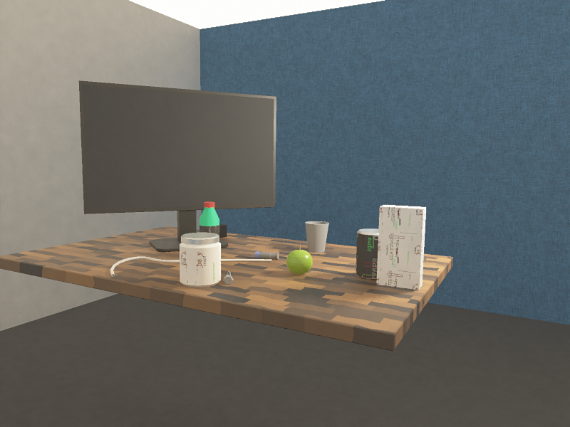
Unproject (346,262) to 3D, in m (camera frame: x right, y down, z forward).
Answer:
(0.165, 0.133, 1.209)

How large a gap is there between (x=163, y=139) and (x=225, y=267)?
467 millimetres

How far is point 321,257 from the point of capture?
127.5 cm

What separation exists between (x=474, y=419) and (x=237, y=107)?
177.4cm

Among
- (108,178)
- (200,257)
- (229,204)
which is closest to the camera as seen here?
(200,257)

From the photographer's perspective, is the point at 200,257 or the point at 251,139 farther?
the point at 251,139

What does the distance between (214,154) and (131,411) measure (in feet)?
4.60

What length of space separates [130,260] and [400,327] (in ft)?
2.48

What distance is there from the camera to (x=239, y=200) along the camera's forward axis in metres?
1.48

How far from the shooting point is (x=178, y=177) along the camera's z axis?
138.4 centimetres

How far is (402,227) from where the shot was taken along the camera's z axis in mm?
963

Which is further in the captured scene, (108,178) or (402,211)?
(108,178)

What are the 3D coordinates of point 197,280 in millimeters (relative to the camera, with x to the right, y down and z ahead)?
(-184, 140, 951)

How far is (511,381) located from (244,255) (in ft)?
6.41

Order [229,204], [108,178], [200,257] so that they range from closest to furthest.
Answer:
[200,257] → [108,178] → [229,204]

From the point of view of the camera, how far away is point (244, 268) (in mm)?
1130

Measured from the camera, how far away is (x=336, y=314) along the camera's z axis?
2.646 feet

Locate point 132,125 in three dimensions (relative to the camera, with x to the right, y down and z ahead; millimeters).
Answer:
(-443, -255, 1309)

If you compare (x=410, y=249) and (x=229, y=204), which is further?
(x=229, y=204)

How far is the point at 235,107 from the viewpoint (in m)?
1.44

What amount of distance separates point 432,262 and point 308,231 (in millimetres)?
357

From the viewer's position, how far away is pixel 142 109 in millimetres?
1317

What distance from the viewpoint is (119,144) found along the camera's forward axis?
51.16 inches
